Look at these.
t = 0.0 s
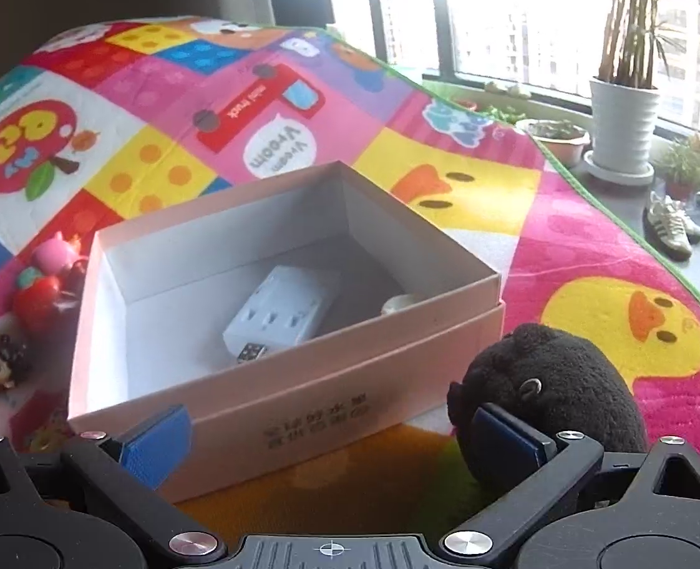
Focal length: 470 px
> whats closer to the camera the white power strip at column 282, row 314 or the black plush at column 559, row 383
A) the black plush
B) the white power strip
A)
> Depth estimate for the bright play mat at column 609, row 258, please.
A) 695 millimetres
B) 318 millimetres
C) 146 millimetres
B)
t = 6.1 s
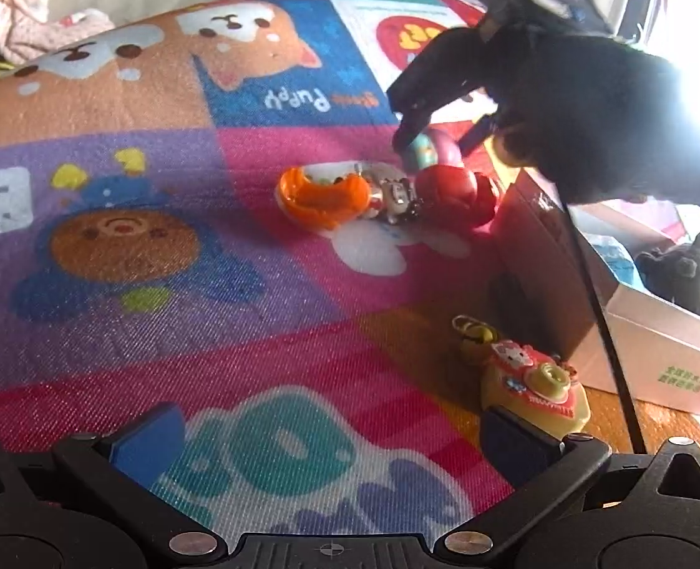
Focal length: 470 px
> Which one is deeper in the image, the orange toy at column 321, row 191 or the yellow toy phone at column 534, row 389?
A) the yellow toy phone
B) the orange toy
B)
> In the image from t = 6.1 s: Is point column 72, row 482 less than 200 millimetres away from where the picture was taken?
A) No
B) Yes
B)
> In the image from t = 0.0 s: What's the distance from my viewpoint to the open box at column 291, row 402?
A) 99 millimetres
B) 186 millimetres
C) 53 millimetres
B)
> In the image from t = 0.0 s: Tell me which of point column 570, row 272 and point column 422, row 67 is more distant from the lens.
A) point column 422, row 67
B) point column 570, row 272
A)
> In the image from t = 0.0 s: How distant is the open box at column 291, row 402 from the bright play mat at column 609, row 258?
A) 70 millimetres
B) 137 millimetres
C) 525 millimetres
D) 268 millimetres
D)
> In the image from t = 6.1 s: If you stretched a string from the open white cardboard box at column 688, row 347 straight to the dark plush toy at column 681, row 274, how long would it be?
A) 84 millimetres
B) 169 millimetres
A)
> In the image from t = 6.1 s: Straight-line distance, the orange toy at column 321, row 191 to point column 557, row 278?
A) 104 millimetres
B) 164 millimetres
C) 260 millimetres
B)
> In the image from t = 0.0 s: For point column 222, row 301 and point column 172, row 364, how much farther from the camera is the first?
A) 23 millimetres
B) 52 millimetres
B)
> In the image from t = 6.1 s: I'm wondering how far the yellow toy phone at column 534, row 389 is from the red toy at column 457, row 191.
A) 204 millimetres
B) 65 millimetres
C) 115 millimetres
A)
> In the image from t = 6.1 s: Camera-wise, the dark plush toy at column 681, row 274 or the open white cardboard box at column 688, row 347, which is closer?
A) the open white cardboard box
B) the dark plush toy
A)
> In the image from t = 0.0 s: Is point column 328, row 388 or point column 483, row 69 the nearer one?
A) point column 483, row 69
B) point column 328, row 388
B)
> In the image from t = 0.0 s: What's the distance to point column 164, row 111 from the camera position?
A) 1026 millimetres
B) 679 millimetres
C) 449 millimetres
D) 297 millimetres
C)
